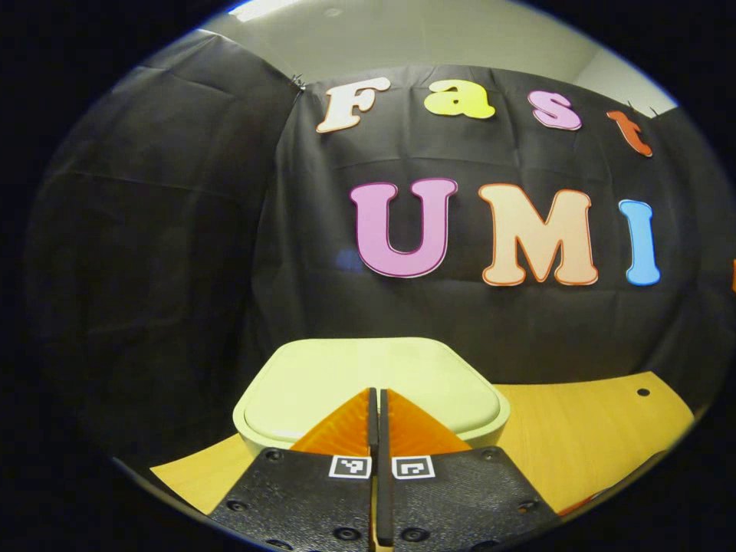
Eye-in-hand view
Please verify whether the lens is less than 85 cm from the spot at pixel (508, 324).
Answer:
Yes
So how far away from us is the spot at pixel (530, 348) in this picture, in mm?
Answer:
About 534 mm
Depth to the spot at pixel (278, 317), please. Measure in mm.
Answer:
About 789 mm
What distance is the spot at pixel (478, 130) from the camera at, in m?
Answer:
About 0.533 m
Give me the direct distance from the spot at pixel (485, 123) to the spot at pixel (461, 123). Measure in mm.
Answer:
About 75 mm
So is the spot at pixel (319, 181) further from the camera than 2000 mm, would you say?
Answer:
No
